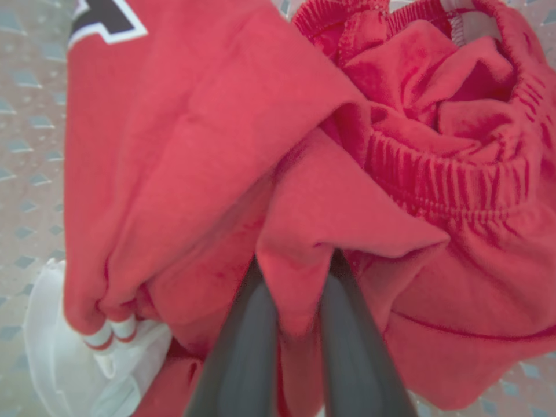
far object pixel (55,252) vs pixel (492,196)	Pixel (55,252)
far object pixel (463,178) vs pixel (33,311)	Pixel (33,311)
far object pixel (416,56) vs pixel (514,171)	Pixel (416,56)
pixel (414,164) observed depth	8.6 cm
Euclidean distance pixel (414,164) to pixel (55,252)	16.9 cm
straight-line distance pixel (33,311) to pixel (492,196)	18.6 cm
